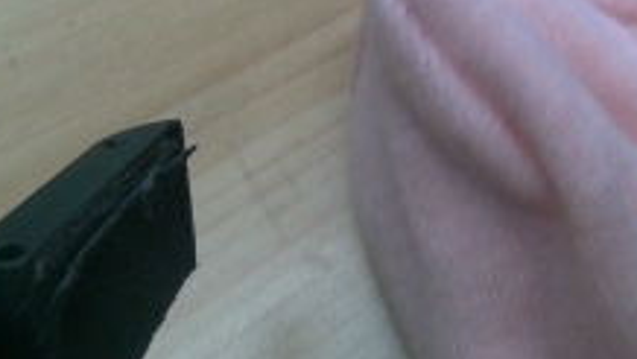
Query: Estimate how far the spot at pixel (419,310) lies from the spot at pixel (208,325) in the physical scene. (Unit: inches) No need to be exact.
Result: 2in
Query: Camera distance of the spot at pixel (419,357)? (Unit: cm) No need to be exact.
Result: 15cm
